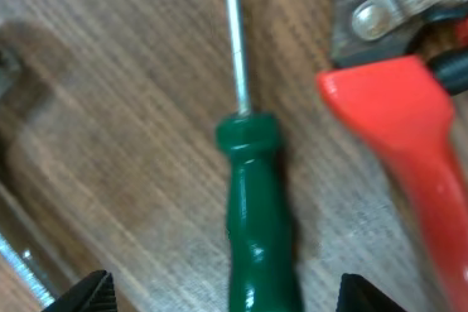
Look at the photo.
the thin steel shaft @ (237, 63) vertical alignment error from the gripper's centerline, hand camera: Up 0.05m.
